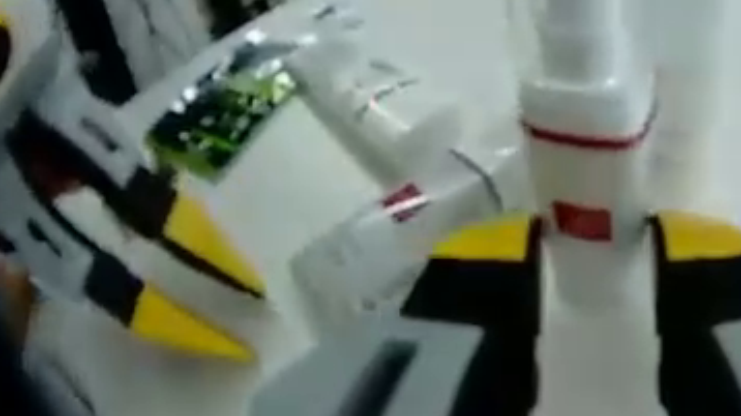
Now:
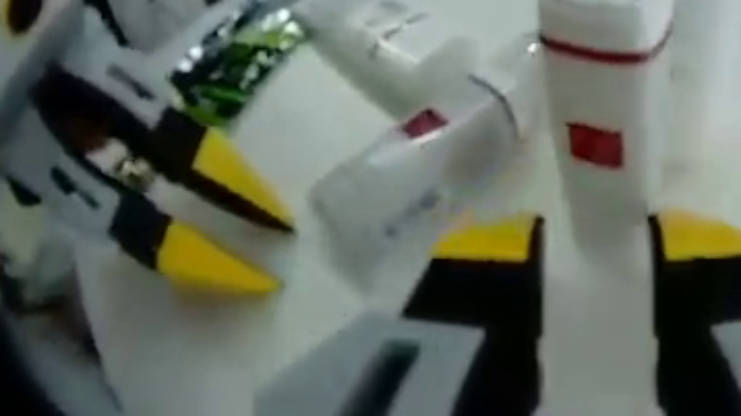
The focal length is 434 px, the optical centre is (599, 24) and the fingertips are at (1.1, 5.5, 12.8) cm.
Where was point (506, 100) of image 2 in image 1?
[490, 179]
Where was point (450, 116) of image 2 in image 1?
[432, 195]
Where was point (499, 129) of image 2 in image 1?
[483, 206]
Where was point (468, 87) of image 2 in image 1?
[453, 164]
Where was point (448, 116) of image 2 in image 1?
[430, 195]
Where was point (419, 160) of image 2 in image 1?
[399, 237]
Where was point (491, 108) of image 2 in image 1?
[475, 187]
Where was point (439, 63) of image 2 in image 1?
[427, 132]
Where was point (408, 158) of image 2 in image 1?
[388, 235]
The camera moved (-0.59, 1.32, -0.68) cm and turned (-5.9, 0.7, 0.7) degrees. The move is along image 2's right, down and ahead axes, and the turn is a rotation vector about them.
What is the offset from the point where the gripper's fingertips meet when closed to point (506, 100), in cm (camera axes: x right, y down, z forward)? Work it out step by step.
In image 1: (490, 179)
Lens distortion: too large to triangulate
Depth by eye ≈ 16.0 cm
Right of the camera = (x - centre x) * depth / focal length = (506 - 599) * 16.0 / 434 = -3.4 cm
Down from the camera = (y - centre y) * depth / focal length = (100 - 24) * 16.0 / 434 = 2.8 cm
From the fingertips = (right, down, depth) - fingertips = (-3.4, 2.8, 16.0) - (1.1, 5.5, 12.8) = (-4.5, -2.7, 3.2) cm
If I closed now, would that point be between the fingertips? no
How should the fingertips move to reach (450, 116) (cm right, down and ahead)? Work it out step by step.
In image 1: (432, 195)
Lens distortion: too large to triangulate
Depth by eye ≈ 14.8 cm
Right of the camera ≈ -5.4 cm
Down from the camera ≈ 3.3 cm
From the fingertips = (right, down, depth) - fingertips = (-5.4, 3.3, 14.8) - (1.1, 5.5, 12.8) = (-6.5, -2.2, 2.0) cm
If I closed now, would that point be between the fingertips? no
